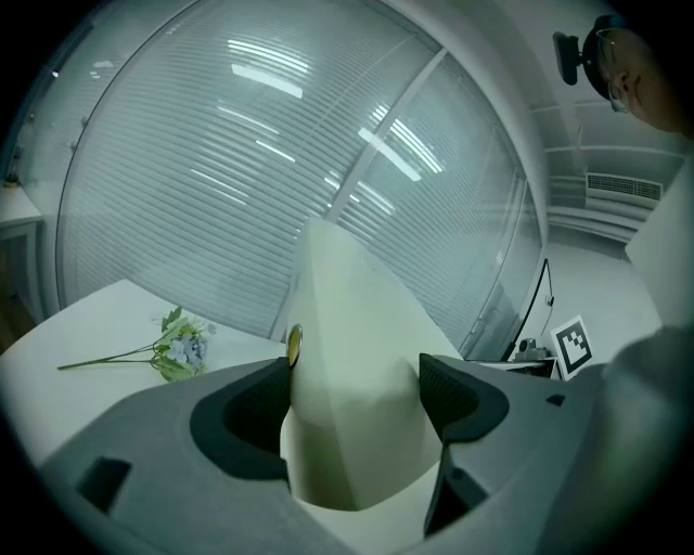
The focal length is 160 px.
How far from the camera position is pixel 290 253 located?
0.44 m

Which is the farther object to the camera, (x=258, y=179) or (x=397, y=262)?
(x=397, y=262)

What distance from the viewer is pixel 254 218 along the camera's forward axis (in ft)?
1.26

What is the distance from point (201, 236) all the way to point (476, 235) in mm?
1103

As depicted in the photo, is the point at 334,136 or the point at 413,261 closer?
the point at 334,136

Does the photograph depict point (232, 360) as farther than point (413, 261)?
No

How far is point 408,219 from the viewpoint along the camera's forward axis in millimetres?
545

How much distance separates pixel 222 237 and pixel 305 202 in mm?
244

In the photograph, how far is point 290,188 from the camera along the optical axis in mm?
394

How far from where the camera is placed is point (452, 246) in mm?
653

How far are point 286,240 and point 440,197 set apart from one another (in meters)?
0.59

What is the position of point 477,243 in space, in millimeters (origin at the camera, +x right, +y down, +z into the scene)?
(662, -173, 712)

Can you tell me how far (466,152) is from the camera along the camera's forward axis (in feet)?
1.80

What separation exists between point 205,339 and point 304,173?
18.14 inches

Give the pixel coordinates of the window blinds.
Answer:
(217, 163)

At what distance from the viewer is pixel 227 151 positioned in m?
0.30

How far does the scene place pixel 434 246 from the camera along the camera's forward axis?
61.7 centimetres

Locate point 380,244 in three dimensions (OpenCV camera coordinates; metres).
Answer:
(0.102, -0.108, 0.536)
